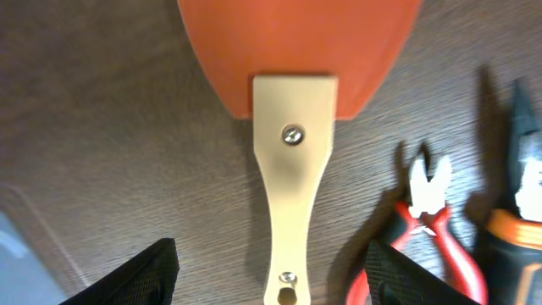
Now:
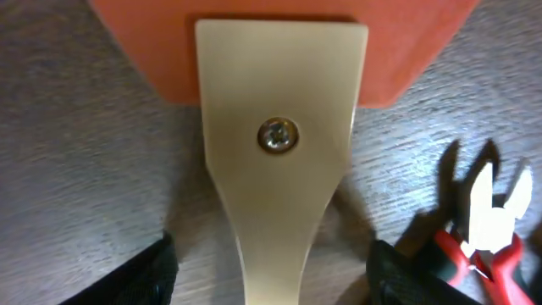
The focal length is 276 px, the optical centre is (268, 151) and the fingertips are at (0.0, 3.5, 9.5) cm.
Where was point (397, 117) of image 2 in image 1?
[364, 127]
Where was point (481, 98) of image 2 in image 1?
[413, 115]
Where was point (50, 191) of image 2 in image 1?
[152, 173]
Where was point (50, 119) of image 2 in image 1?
[163, 128]
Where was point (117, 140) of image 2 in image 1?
[198, 140]
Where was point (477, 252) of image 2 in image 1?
[422, 213]
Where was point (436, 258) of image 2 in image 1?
[396, 220]
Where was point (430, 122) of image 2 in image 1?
[384, 129]
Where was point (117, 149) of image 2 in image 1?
[197, 146]
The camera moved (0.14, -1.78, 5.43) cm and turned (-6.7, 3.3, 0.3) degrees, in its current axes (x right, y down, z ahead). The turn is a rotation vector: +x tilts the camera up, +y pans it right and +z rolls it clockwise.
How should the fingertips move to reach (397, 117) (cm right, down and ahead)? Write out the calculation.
Match in image 1: (364, 127)
Lens distortion: small
With the camera's turn undone = (364, 127) rotated by (6.7, -3.3, -0.3) degrees = (348, 94)
Disparity in x = 348 − 397 = -49 px
Pixels from centre = 348 − 268 = 80 px
Depth = (focal length × move right − pixels from centre × move ahead) ÷ disparity = (276 × 0.14 − 80 × 5.43) ÷ (-49) = (38.64 − 434.4) ÷ (-49) = -395.76 ÷ (-49) = 8.1 cm
Right of the camera = (x − centre x) × depth ÷ focal length = (397 − 268) × 8.1 ÷ 276 = 3.8 cm
Down from the camera = (y − centre y) × depth ÷ focal length = (117 − 151) × 8.1 ÷ 276 = -1.0 cm
From the fingertips = (right, down, depth) − fingertips = (3.8, -1.0, 8.1) − (0.0, 3.5, 9.5) = (3.8, -4.5, -1.4) cm
Would the fingertips close on that exact spot? no
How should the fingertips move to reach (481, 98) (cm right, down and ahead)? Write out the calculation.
Match in image 1: (413, 115)
Lens distortion: small
With the camera's turn undone = (413, 115) rotated by (6.7, -3.3, -0.3) degrees = (396, 82)
Disparity in x = 396 − 481 = -85 px
Pixels from centre = 396 − 268 = 128 px
Depth = (focal length × move right − pixels from centre × move ahead) ÷ disparity = (276 × 0.14 − 128 × 5.43) ÷ (-85) = (38.64 − 695.04) ÷ (-85) = -656.4 ÷ (-85) = 7.7 cm
Right of the camera = (x − centre x) × depth ÷ focal length = (481 − 268) × 7.7 ÷ 276 = 5.9 cm
Down from the camera = (y − centre y) × depth ÷ focal length = (98 − 151) × 7.7 ÷ 276 = -1.5 cm
From the fingertips = (right, down, depth) − fingertips = (5.9, -1.5, 7.7) − (0.0, 3.5, 9.5) = (5.9, -5.0, -1.8) cm
Would the fingertips close on that exact spot? no
